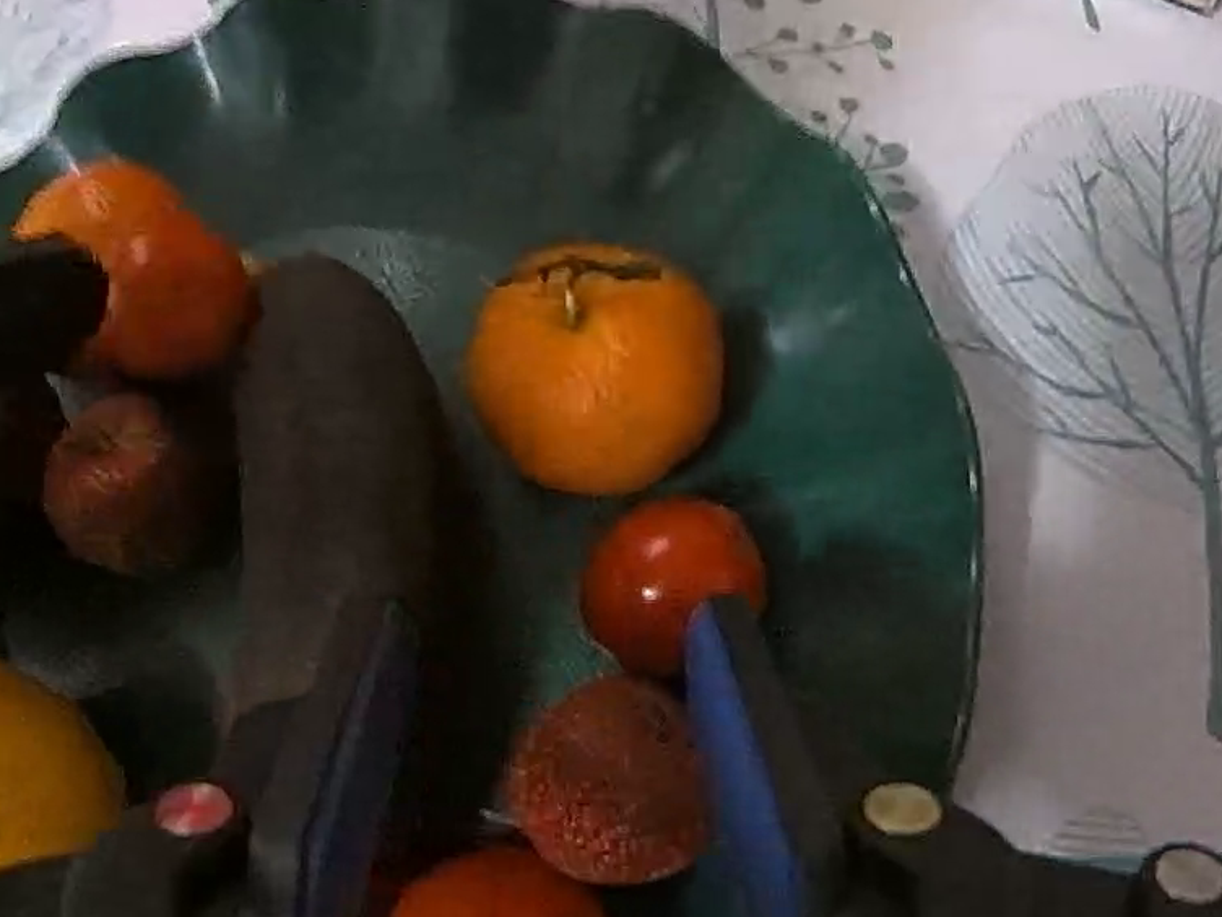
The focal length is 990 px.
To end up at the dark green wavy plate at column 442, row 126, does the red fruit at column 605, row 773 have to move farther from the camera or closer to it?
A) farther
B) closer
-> A
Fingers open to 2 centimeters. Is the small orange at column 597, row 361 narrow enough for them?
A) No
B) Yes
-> A
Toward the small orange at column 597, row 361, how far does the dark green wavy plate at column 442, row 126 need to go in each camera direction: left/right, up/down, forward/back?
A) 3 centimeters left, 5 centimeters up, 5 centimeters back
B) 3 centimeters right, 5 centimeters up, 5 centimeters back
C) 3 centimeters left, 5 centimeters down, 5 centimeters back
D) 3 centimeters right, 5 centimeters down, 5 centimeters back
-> D
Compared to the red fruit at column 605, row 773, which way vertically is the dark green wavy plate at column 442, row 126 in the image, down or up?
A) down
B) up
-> B
